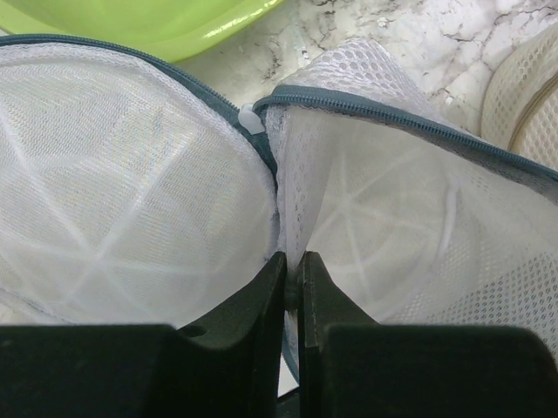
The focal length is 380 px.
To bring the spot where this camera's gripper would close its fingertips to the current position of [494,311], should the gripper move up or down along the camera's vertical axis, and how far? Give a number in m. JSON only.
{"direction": "down", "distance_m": 0.025}

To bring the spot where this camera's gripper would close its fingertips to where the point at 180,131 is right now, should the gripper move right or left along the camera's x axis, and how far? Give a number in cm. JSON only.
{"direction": "left", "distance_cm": 4.1}

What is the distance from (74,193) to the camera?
0.151m

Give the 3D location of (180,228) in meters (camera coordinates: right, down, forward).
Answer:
(-0.039, 0.008, 0.155)

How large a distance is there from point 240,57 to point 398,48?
0.360 feet

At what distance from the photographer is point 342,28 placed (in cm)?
24.1

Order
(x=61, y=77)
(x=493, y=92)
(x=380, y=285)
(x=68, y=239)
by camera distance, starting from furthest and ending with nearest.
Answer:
(x=493, y=92) > (x=380, y=285) > (x=68, y=239) > (x=61, y=77)

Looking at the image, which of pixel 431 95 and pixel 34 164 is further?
pixel 431 95

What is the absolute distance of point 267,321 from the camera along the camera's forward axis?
8.0 cm

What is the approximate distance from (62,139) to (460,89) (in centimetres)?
25.4

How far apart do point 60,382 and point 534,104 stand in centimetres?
25.7

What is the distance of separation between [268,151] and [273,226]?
0.033 metres

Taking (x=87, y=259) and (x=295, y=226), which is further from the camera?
(x=87, y=259)

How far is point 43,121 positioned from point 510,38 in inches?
12.25

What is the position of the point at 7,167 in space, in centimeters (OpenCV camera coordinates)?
(-10.1, -1.5, 14.9)

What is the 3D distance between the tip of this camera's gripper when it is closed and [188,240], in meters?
0.044

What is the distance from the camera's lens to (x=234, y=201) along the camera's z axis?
0.150 metres

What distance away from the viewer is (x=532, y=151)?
218mm

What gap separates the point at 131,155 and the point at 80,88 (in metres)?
0.027

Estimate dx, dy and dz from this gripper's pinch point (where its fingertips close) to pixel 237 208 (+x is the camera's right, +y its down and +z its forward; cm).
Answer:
(-2.2, -2.1, 0.3)

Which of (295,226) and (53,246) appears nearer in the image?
(295,226)

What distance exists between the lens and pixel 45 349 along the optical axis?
3.5 cm

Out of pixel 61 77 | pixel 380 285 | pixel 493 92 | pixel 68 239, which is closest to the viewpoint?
pixel 61 77

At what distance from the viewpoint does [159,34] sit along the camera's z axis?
0.693ft

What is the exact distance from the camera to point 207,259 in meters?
0.162

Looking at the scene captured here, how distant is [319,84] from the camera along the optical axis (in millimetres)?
122

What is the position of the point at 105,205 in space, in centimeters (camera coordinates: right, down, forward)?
(-6.6, -0.1, 15.2)
